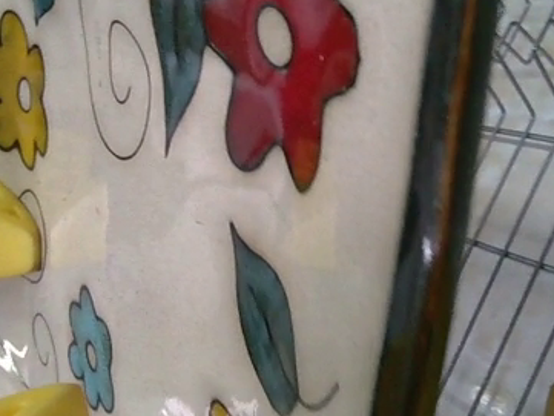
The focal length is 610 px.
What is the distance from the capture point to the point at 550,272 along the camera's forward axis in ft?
1.201

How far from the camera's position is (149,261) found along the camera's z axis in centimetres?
13.1

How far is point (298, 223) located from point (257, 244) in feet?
0.043

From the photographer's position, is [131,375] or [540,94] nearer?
[131,375]

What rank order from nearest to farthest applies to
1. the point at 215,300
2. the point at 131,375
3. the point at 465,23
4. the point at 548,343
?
the point at 465,23, the point at 215,300, the point at 131,375, the point at 548,343

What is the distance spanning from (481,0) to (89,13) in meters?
0.106

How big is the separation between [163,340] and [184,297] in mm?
16

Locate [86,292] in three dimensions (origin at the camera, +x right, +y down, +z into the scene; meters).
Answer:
(-0.051, 0.023, 0.167)

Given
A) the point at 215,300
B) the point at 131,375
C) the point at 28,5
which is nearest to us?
the point at 215,300

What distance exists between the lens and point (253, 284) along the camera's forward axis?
96 millimetres

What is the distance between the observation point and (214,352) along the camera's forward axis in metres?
0.111

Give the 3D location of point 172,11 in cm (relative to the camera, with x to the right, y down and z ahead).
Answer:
(-1.8, -3.4, 10.5)

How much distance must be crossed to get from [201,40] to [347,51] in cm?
3.8

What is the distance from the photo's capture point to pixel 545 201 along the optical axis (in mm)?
388

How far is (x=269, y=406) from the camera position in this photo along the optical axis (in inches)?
3.76

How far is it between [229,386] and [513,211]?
13.55 inches

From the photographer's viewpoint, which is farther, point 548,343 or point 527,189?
point 527,189

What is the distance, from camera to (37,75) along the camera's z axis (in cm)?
18.2

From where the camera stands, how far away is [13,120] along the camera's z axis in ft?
0.664

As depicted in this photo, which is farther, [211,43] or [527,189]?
[527,189]

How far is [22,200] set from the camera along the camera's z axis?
0.207m

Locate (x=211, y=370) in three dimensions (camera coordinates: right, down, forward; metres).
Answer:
(-0.012, 0.030, 0.113)

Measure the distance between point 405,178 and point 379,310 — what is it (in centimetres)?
1.6
